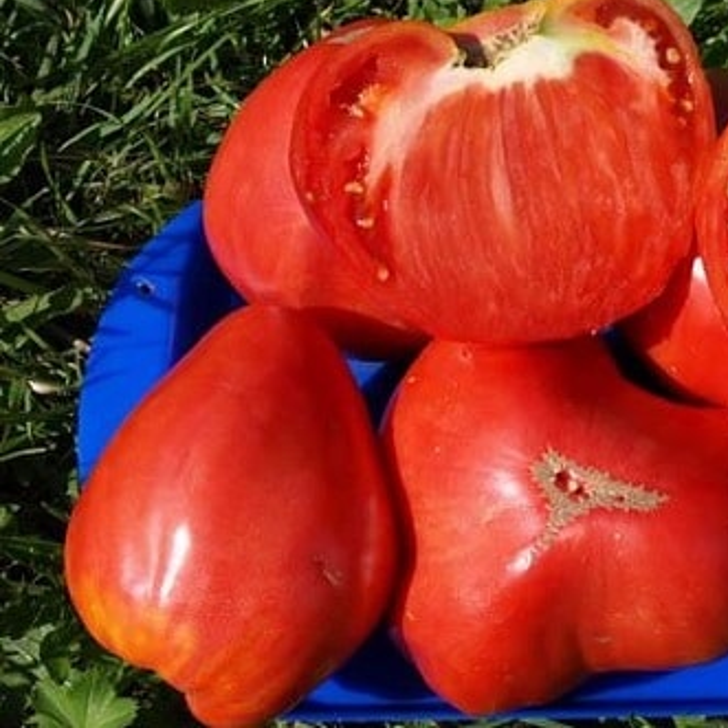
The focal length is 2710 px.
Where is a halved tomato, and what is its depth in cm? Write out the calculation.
Pixel: (513, 161)
Edges: (306, 201), (711, 117)
Size in the image = sqrt((711 - 306)**2 + (201 - 117)**2) = 414 px
Physical size ~ 10.1 cm
Distance = focal length * physical size / size in the image = 2710 * 10.1 / 414 = 66.1 cm
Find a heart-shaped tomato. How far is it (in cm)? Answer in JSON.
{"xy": [583, 524], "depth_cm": 66.0}
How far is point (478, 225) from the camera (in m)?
0.655
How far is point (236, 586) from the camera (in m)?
0.659
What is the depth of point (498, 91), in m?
0.656
